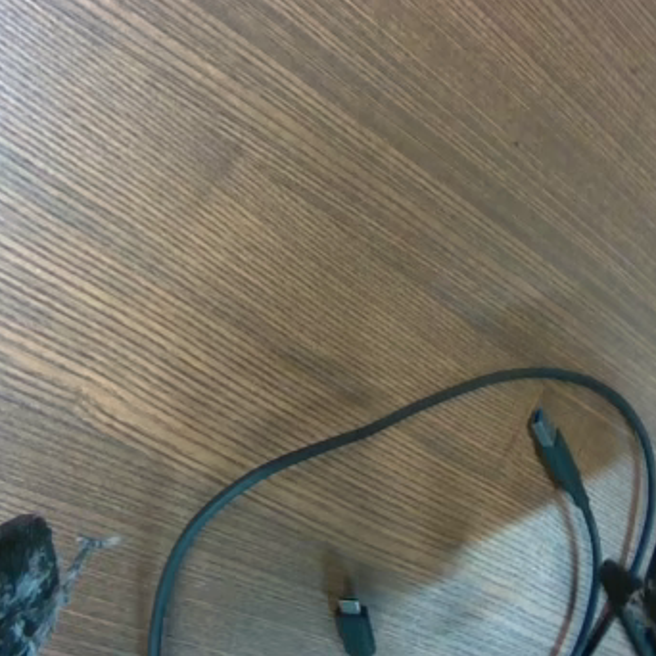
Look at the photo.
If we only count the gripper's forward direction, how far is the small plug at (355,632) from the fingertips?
9.7cm more.
